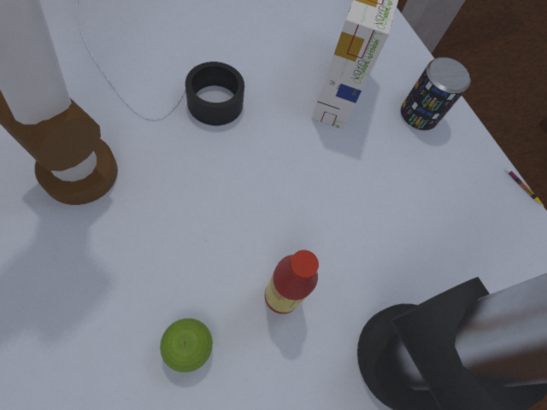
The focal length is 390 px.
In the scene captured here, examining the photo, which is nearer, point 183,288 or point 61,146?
point 61,146

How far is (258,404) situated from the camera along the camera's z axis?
1.642 ft

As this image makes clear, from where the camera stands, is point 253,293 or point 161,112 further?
point 161,112

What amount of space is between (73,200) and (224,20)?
456mm

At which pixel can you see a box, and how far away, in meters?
(354, 59), 0.560 meters

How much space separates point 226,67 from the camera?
0.66 m

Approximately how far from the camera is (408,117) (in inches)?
27.81

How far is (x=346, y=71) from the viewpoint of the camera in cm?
58.3

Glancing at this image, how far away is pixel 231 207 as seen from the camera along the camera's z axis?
609 mm

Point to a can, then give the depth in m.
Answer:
[434,93], 0.636 m

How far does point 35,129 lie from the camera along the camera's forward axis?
440 millimetres

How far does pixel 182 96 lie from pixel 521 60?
7.254ft

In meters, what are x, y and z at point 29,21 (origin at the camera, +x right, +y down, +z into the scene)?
(-0.216, -0.162, 0.350)

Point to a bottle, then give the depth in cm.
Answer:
[291,282], 43.3 cm

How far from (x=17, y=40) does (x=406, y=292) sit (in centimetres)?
56.1

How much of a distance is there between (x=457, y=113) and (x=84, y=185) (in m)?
0.66

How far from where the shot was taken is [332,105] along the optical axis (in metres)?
0.65

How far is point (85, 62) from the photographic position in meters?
0.69

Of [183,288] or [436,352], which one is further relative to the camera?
[183,288]

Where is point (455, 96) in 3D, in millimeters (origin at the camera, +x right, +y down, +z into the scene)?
(294, -174, 635)
